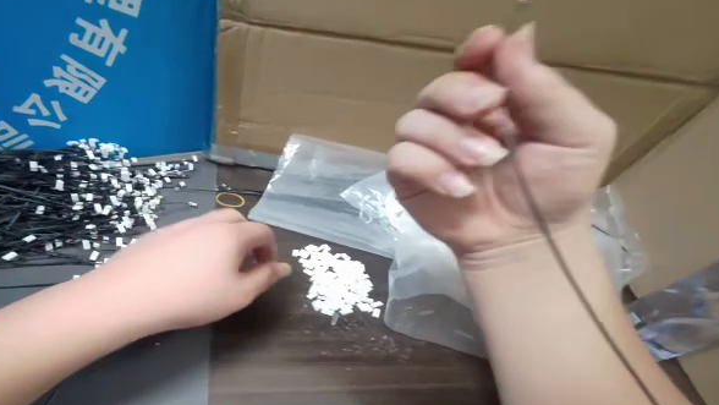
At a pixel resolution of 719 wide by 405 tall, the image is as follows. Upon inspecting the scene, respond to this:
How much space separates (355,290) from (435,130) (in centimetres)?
19.9

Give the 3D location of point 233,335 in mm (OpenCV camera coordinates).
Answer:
(-93, 130, 263)

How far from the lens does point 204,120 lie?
0.46 meters

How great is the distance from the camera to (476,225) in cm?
22.8

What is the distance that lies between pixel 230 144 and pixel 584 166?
1.193 ft

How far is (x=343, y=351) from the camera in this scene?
27.7 centimetres

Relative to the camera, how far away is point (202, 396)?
0.21 meters

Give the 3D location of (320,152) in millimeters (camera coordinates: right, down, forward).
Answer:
(-47, -71, 464)

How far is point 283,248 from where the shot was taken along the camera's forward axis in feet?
1.21

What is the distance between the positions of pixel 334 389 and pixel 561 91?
9.43 inches

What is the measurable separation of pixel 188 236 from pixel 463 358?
0.789ft

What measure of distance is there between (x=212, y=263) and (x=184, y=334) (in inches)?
4.18

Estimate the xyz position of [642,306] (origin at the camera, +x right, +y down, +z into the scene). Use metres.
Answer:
(0.220, 0.114, 0.356)

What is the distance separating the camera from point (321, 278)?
13.38 inches

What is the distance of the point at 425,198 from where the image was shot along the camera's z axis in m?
0.23

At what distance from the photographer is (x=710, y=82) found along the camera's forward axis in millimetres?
453

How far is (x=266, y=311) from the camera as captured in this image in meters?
0.29

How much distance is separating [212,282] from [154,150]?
1.203ft
